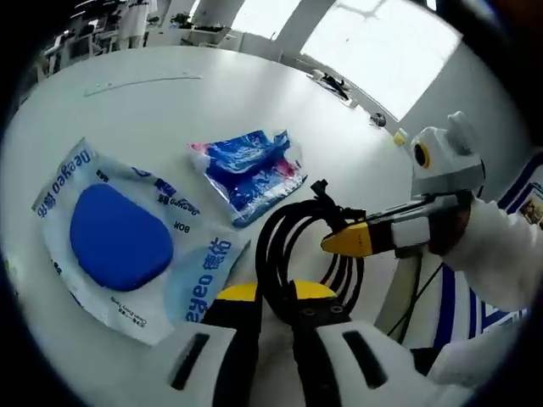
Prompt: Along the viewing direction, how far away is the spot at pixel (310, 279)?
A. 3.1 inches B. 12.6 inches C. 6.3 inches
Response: C

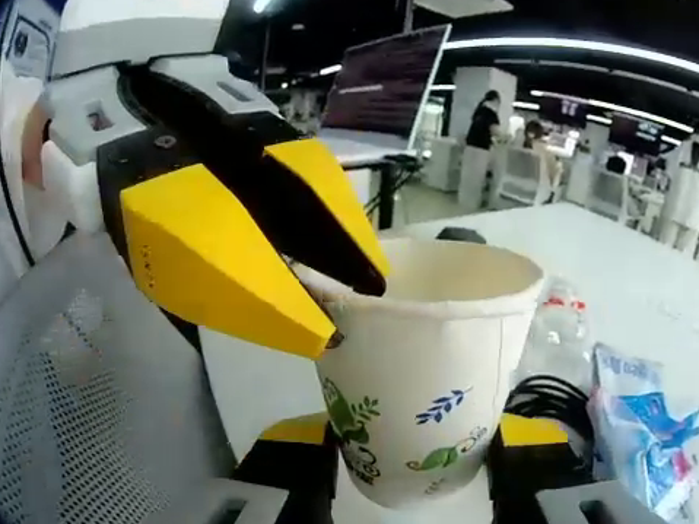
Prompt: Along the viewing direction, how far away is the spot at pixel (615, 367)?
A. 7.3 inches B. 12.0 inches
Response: A

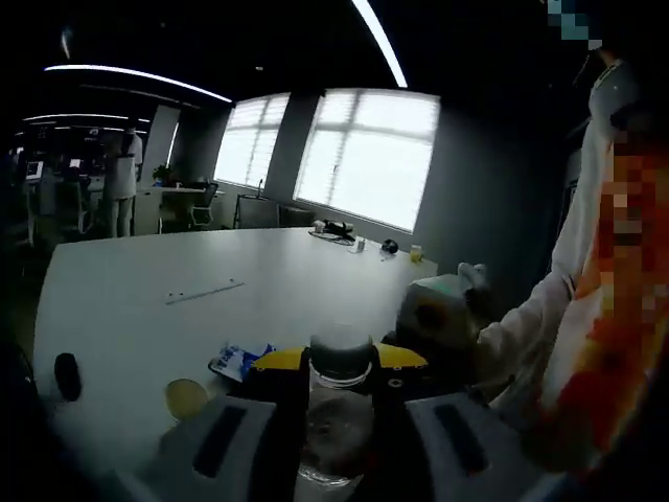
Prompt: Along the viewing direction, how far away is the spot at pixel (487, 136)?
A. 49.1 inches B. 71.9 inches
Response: B

